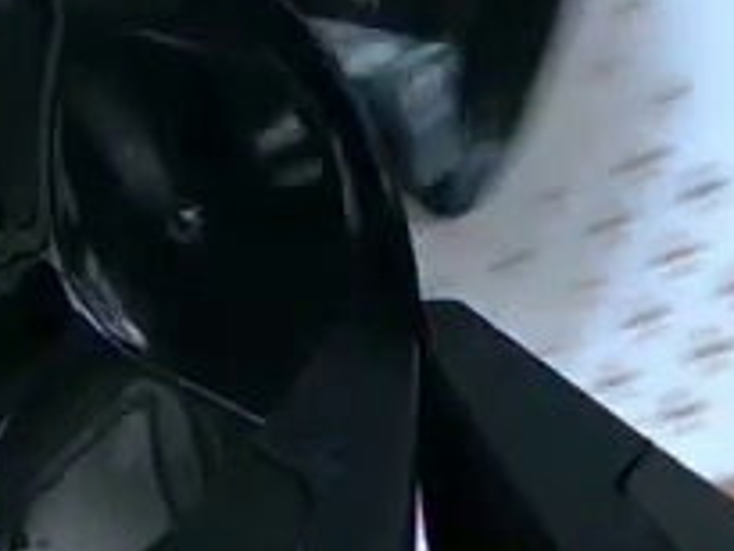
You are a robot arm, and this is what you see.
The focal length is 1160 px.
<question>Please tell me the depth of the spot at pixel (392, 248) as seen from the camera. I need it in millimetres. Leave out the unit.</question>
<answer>111</answer>
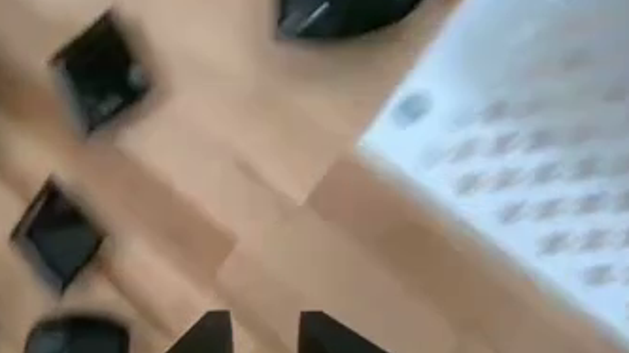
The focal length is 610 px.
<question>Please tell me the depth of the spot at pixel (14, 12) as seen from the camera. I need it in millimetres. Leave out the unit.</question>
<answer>430</answer>
